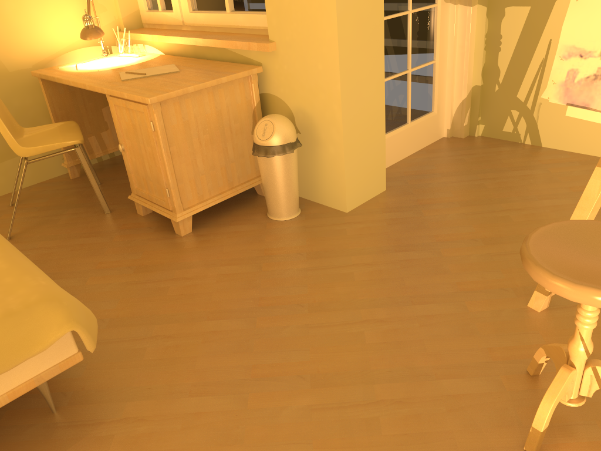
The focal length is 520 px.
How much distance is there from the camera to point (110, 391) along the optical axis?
1.74 m

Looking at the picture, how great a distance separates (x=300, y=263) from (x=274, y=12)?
1.22m

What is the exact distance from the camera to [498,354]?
5.67 ft

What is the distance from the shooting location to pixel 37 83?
3338mm

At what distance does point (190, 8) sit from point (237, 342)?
223 centimetres

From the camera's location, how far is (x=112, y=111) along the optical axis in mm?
2632

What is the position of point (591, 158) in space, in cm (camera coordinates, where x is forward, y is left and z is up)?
(306, -171, 40)

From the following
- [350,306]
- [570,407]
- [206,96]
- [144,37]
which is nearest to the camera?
[570,407]

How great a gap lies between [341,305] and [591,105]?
109cm

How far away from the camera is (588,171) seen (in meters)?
2.91

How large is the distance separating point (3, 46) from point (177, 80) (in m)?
1.38

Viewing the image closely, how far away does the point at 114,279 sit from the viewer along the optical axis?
2356 mm

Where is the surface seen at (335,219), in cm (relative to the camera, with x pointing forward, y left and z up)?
(267, -18, 3)

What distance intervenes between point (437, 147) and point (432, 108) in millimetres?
256

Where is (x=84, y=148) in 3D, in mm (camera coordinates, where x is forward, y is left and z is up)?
(3265, 1357, 480)

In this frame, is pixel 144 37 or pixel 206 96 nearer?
pixel 206 96

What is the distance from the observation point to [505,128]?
3412 mm

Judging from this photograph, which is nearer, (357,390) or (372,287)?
(357,390)

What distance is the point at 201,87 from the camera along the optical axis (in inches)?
97.1

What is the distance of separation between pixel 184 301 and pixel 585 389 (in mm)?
1462

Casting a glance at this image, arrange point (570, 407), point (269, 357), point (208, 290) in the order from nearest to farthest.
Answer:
1. point (570, 407)
2. point (269, 357)
3. point (208, 290)

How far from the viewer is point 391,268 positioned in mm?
2236
